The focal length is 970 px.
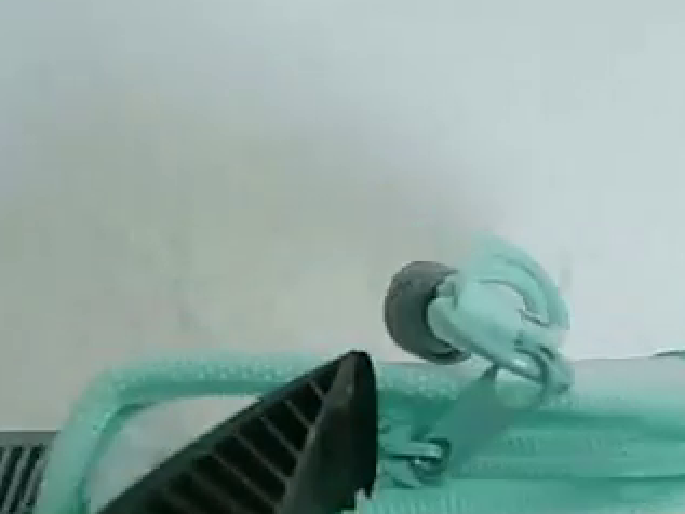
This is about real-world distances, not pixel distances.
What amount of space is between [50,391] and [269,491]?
0.848 feet

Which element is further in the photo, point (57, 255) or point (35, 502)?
point (57, 255)

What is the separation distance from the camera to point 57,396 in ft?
1.136

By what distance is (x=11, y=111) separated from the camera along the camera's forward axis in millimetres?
377

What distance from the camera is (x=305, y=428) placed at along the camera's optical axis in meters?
0.115

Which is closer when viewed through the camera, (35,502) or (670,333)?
(35,502)

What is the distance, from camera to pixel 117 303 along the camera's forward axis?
1.161ft

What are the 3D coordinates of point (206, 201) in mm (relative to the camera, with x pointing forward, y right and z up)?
(363, -50, 20)

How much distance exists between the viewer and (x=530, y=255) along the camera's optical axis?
33.8cm

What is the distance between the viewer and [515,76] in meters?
0.369

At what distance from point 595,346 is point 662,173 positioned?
72mm

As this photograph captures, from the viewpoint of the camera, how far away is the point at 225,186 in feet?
1.196

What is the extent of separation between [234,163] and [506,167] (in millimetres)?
102

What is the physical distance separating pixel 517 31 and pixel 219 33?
116mm

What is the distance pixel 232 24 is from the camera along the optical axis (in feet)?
1.255

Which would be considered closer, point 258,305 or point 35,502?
point 35,502

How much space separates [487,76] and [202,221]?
12.1 centimetres

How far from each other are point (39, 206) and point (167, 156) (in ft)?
0.159

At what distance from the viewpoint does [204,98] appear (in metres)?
0.375

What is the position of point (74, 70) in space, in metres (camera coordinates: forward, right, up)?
(0.380, -0.102, 0.071)

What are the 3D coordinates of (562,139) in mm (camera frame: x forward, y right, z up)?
(362, 83, 45)
